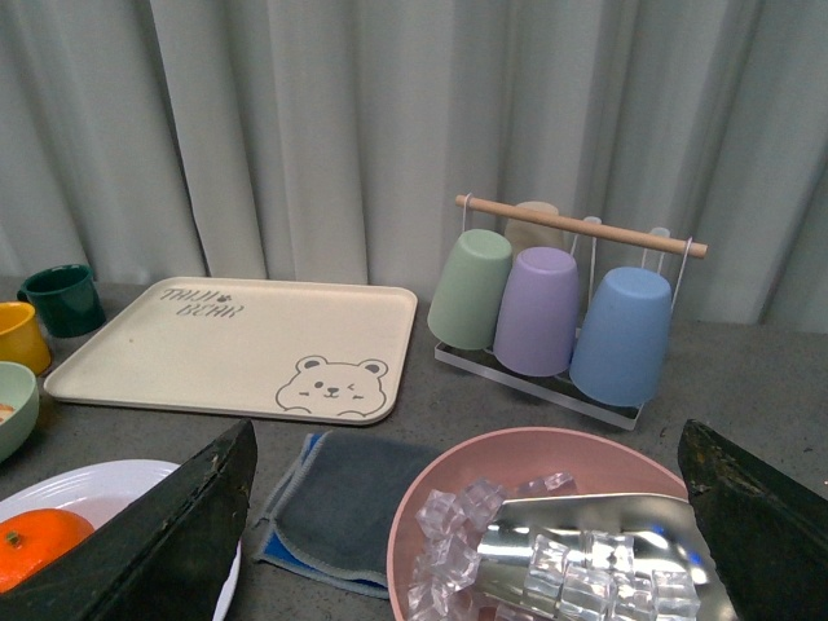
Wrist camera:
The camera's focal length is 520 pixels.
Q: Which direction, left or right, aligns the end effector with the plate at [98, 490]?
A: left
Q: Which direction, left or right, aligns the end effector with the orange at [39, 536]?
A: left
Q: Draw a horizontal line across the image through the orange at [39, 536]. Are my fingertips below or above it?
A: Above
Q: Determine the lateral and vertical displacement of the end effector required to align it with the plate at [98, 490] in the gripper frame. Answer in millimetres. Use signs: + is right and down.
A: (-263, 257)
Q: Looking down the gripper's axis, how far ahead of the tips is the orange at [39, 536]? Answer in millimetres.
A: 140
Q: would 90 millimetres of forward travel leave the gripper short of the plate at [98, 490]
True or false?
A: True
